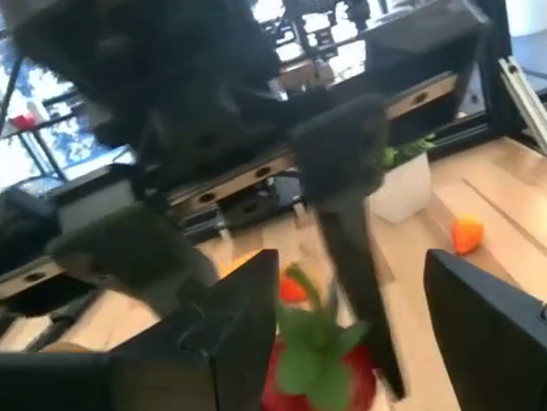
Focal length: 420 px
The strawberry at (319, 392): does the gripper go up or down in its camera picture to point straight at it?
=> down
how much left or right till im lined up with the strawberry at (319, 392)
=> left by 1.0 centimetres
